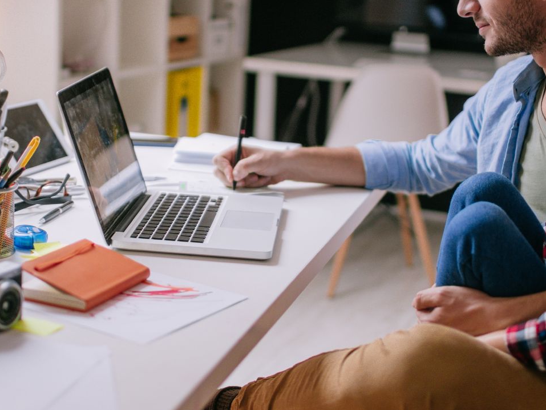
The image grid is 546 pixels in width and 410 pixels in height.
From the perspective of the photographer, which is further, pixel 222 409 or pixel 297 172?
pixel 297 172

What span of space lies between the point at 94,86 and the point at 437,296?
0.68 metres

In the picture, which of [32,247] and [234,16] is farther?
[234,16]

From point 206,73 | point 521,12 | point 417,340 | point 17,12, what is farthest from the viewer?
point 206,73

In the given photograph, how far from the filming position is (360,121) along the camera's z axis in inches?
123

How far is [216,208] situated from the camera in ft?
4.95

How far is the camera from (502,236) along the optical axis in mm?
1108

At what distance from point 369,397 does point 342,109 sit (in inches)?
88.6

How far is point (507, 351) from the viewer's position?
1.08 m

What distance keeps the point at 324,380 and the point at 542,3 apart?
84 cm

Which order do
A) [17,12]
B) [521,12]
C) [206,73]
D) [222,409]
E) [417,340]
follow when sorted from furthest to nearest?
[206,73] → [17,12] → [521,12] → [222,409] → [417,340]

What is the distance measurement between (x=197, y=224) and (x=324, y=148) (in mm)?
447

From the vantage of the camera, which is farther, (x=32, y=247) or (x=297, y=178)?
(x=297, y=178)

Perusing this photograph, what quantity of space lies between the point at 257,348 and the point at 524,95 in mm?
1303

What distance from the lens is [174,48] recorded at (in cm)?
351

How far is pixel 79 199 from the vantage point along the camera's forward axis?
1569 mm

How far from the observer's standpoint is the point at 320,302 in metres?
3.03

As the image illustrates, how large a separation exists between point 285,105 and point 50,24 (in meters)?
1.94

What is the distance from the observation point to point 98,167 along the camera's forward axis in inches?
53.4

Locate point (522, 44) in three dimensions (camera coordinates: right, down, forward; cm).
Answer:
(43, -28, 153)

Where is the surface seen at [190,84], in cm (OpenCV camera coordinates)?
(-34, -50, 364)

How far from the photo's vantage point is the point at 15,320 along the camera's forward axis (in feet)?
3.34

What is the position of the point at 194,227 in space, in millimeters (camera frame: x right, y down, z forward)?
(-125, 36, 1399)
